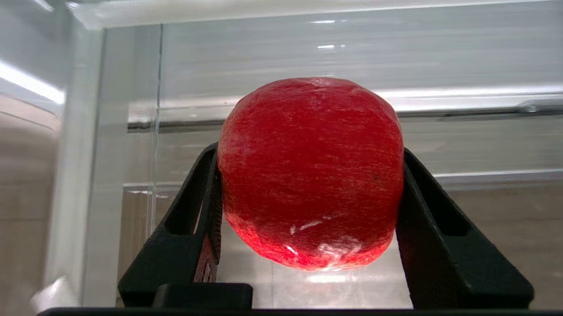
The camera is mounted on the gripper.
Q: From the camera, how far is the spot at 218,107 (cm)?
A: About 29.5 cm
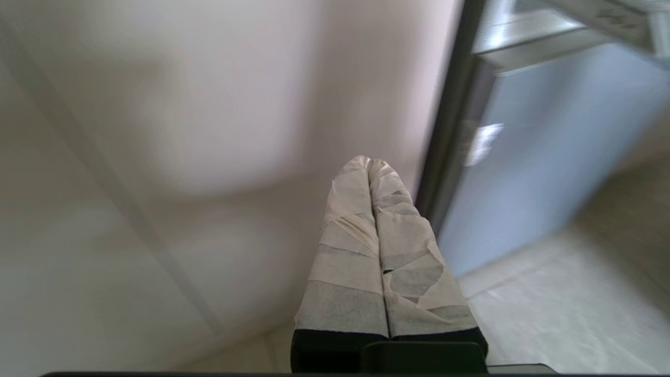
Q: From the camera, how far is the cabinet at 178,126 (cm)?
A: About 45.2 cm
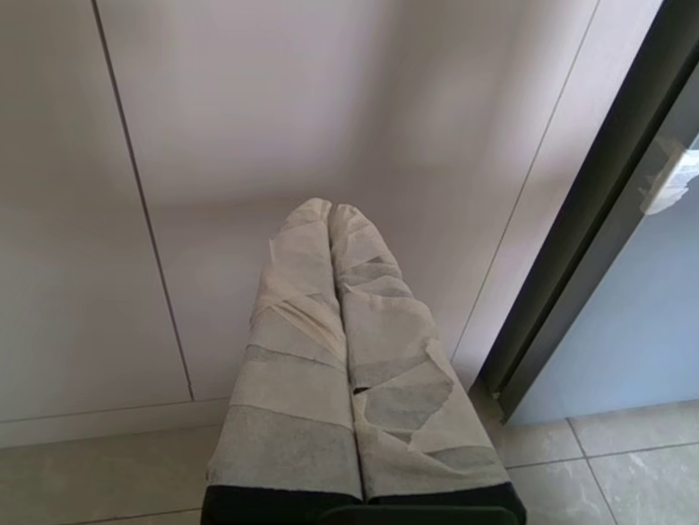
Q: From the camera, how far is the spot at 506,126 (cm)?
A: About 66.8 cm
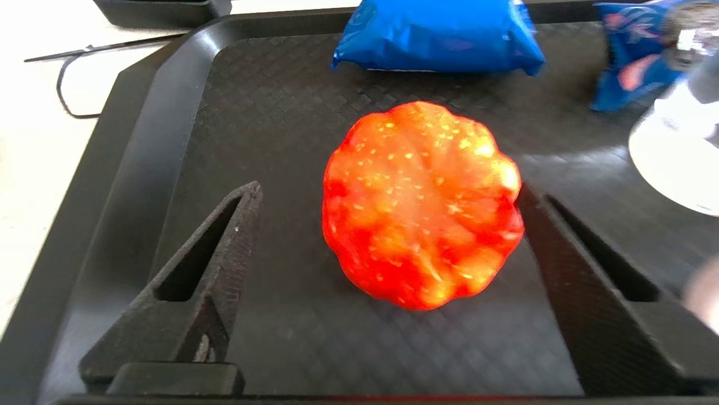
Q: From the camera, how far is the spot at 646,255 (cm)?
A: About 17.3 cm
